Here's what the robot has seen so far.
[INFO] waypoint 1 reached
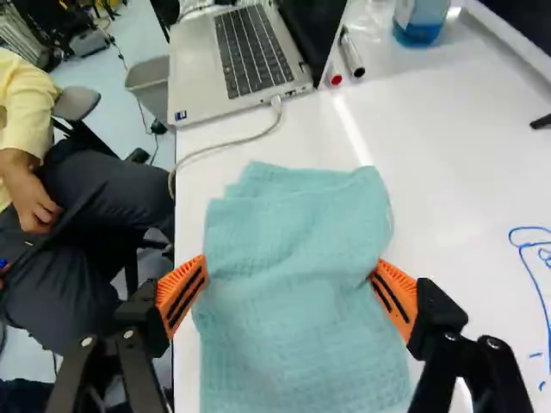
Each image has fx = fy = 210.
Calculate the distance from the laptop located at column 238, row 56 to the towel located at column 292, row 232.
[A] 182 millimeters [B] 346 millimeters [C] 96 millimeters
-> [B] 346 millimeters
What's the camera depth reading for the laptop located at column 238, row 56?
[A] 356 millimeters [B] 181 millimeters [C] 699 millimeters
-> [A] 356 millimeters
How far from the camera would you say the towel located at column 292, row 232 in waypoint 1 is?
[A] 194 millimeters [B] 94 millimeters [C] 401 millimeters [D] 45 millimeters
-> [A] 194 millimeters
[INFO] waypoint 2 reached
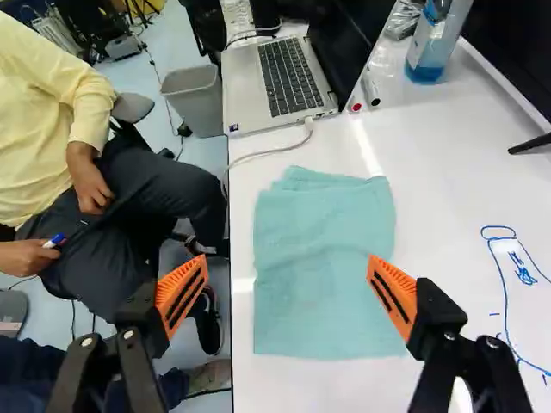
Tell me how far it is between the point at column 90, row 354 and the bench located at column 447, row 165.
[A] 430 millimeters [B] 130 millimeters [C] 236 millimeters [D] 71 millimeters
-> [A] 430 millimeters
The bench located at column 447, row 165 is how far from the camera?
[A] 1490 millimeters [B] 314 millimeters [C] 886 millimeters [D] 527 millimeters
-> [B] 314 millimeters
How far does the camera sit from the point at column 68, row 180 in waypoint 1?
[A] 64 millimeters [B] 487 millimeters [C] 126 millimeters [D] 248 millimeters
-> [B] 487 millimeters
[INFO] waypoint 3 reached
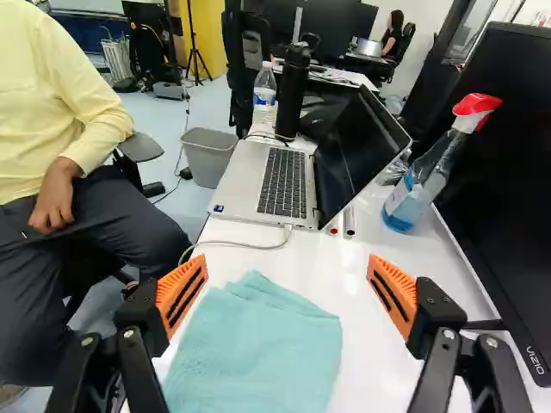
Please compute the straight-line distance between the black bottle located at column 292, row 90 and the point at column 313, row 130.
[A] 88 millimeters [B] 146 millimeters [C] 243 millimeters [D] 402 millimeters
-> [B] 146 millimeters
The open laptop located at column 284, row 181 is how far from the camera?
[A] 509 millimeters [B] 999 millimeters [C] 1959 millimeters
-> [A] 509 millimeters
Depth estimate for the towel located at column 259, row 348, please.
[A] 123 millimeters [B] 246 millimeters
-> [B] 246 millimeters
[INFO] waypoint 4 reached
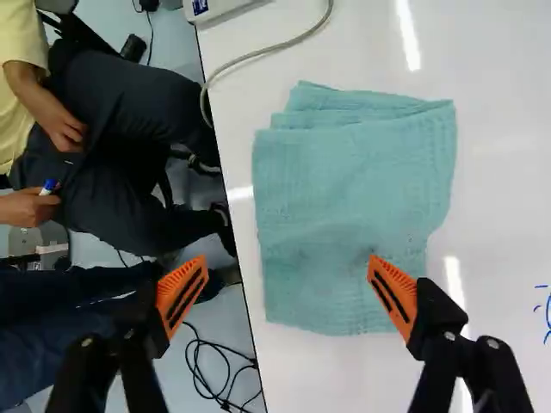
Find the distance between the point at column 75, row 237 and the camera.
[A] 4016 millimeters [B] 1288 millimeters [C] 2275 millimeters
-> [B] 1288 millimeters
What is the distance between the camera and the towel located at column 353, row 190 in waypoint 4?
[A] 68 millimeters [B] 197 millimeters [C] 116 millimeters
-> [B] 197 millimeters
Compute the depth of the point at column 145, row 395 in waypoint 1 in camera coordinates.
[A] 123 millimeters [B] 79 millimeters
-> [B] 79 millimeters
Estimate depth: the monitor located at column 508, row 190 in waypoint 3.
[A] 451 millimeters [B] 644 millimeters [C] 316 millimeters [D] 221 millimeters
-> [C] 316 millimeters
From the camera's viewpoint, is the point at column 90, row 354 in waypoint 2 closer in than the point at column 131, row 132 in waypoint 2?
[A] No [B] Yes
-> [B] Yes
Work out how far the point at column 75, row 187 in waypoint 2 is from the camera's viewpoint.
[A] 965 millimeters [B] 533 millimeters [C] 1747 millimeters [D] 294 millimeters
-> [B] 533 millimeters
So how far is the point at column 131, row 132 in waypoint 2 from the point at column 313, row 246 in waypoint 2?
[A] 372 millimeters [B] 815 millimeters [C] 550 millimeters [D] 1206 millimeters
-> [B] 815 millimeters
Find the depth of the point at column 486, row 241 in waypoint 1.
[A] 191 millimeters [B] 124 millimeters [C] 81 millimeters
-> [A] 191 millimeters
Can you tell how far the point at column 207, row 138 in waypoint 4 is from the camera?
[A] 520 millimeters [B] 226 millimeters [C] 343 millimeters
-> [A] 520 millimeters
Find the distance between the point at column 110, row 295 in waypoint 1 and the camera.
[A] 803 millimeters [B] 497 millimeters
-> [B] 497 millimeters
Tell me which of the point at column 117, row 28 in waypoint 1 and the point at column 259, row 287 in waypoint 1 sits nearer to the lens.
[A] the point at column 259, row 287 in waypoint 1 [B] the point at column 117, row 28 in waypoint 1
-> [A] the point at column 259, row 287 in waypoint 1
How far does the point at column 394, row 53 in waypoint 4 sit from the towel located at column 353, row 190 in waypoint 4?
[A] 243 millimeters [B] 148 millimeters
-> [B] 148 millimeters
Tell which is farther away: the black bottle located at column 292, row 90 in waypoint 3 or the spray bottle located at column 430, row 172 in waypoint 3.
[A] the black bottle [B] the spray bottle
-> [A] the black bottle
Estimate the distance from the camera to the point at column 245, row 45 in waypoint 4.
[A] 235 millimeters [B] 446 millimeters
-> [A] 235 millimeters
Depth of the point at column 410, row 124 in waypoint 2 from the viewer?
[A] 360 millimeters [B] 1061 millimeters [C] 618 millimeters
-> [A] 360 millimeters
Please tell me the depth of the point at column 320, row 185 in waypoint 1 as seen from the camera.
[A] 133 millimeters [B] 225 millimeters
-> [B] 225 millimeters
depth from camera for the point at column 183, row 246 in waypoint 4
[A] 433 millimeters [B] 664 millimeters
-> [B] 664 millimeters
